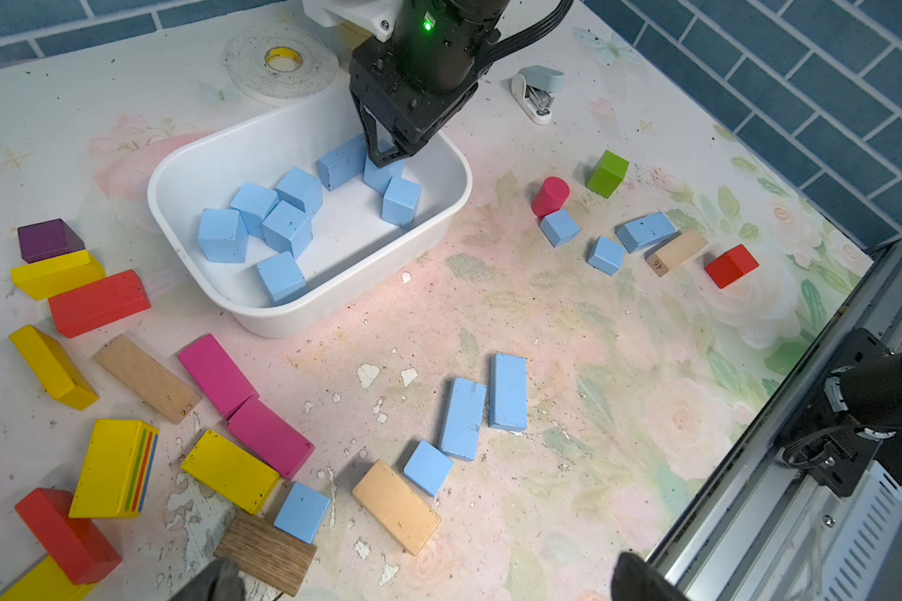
To get the ribbed brown block at <264, 549> onto the red cylinder, is the required image direction down or up?
A: up
B: down
A: up
Can you tell me whether the gripper should move up or down in the image to get away from the blue building blocks?
A: down
B: up
A: down
From the gripper's fingertips, which is farther away: the yellow block at <230, 471> or the tan block at <396, 506>?
A: the yellow block
B: the tan block
A: the yellow block
which direction does the blue building blocks need to be dragged to reach the blue trio, right or left?
A: left
B: right
B: right
